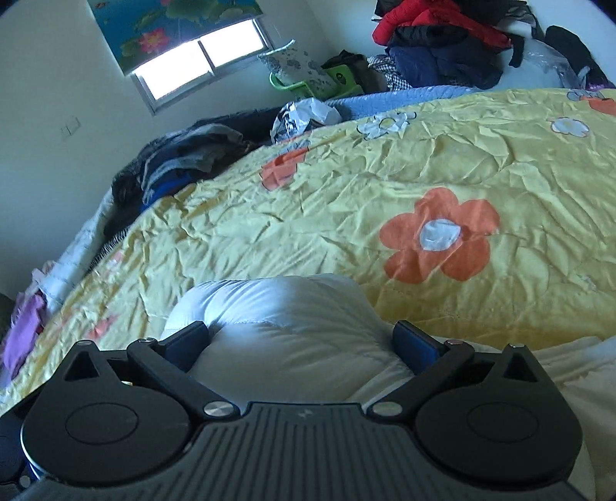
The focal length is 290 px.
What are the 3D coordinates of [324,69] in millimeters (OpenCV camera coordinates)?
(162, -1506, 1933)

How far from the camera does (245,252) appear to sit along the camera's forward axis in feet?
0.979

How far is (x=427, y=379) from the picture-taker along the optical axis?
0.068 meters

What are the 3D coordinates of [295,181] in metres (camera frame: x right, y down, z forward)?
(-0.012, -0.103, 0.378)

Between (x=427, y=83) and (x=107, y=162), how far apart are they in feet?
6.415

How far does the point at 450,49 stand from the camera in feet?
2.776

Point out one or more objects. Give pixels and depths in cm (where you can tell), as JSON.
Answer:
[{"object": "yellow flowered quilt", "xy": [385, 184], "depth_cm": 27.3}, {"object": "green basket", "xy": [304, 86], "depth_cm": 167.8}, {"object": "garment", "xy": [285, 327]}, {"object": "patterned cushion", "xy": [300, 65], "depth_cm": 168.9}]

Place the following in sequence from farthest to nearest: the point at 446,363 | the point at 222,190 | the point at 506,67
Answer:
the point at 506,67 > the point at 222,190 > the point at 446,363

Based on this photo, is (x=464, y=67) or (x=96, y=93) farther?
(x=96, y=93)

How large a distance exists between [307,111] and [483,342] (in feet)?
2.132

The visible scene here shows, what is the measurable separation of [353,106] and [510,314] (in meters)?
0.628

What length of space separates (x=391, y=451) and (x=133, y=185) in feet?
3.336

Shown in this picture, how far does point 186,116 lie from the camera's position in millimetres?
1744

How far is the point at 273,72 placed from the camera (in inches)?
66.86

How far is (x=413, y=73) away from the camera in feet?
3.297

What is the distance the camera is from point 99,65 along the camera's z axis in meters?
1.240

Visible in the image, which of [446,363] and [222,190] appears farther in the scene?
[222,190]

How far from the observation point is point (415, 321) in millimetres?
158
